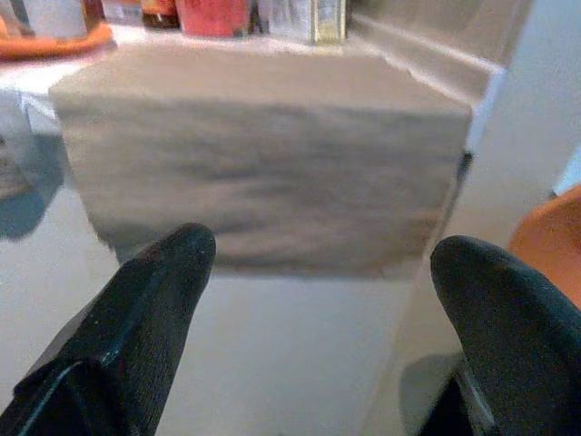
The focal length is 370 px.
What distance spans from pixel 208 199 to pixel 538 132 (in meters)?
0.30

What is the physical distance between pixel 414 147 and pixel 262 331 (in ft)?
0.97

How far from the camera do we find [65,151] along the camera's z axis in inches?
12.29

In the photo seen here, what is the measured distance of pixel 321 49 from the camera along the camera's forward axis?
519 mm

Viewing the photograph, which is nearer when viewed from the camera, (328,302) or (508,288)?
(508,288)

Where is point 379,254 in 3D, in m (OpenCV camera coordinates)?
(0.090, 0.038, 0.405)

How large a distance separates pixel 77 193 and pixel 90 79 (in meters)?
0.10

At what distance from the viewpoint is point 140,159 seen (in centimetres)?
30.5

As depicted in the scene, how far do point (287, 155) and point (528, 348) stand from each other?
0.27 m

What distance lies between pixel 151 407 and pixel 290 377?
1.701ft

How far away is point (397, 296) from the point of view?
455 mm

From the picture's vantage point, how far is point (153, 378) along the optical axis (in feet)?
0.23

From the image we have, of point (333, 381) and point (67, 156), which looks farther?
point (333, 381)

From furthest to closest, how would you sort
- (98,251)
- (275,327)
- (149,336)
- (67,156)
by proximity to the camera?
(275,327), (98,251), (67,156), (149,336)

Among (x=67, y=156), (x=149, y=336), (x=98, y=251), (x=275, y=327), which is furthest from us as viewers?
(x=275, y=327)

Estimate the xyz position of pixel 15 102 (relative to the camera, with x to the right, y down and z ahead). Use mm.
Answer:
(-210, -89, 278)

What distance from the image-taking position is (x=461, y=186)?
1.188 feet

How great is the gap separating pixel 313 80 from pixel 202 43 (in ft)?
0.80

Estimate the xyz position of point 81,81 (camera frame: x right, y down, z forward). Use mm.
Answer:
(-176, -114, 304)

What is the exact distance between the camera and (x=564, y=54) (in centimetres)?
29.3

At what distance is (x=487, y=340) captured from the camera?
8.0 cm

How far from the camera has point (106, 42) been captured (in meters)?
0.42

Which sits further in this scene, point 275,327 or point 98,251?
point 275,327
